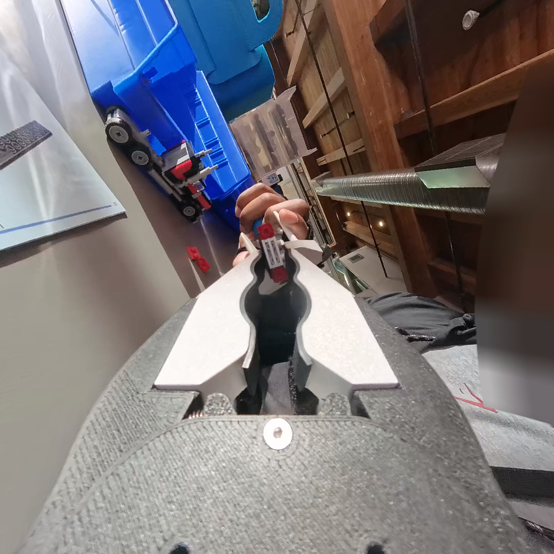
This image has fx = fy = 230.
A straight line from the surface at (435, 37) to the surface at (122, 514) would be fourteen feet long.
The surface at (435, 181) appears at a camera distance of seven feet.
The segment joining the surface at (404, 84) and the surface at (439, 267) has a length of nine feet.
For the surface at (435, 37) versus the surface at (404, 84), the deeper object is the surface at (404, 84).
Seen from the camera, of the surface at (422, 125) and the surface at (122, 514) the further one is the surface at (422, 125).
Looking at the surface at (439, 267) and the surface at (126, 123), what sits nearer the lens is the surface at (126, 123).
